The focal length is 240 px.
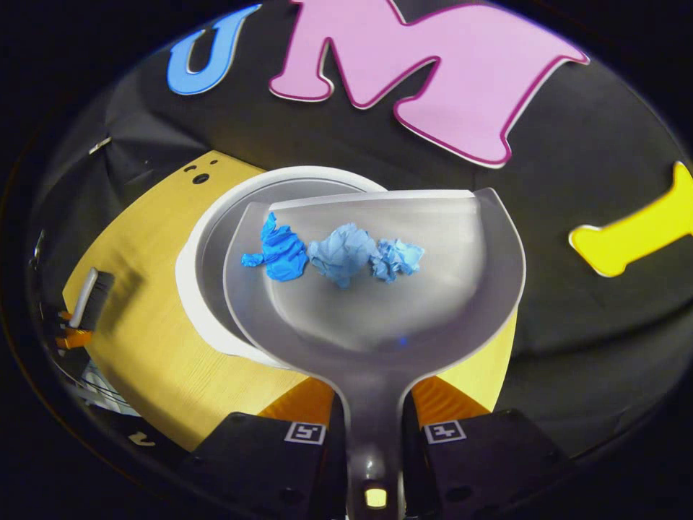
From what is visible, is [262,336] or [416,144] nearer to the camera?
[262,336]

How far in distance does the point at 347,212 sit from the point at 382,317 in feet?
0.323

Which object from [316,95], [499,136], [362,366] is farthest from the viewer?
[316,95]

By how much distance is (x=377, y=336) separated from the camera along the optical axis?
0.150m

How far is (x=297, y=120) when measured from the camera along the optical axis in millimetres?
301

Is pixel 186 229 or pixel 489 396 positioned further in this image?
pixel 186 229

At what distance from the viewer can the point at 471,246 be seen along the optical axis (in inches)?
6.26

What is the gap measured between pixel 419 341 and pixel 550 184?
9.62 inches

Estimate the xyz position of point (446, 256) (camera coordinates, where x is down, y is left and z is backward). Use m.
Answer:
(-0.004, -0.075, -0.163)

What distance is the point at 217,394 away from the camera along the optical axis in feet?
0.709

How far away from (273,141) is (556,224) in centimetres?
48.5

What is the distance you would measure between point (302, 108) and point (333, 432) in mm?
399

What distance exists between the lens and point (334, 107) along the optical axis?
251 millimetres

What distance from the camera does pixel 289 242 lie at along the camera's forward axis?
0.621 ft

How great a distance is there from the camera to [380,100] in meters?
0.211

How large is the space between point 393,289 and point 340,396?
9.4 centimetres

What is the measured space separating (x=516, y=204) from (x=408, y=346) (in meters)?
0.240

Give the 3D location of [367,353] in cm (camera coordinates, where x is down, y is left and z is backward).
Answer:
(7.1, -1.3, -14.3)

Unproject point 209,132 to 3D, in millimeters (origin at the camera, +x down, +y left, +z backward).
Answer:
(-363, 356, -421)

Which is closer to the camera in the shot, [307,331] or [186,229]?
[307,331]

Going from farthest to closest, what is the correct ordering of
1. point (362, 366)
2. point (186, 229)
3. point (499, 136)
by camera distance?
point (186, 229)
point (499, 136)
point (362, 366)

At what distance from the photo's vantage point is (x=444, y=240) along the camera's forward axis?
0.167 metres

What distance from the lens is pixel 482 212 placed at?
6.40 inches
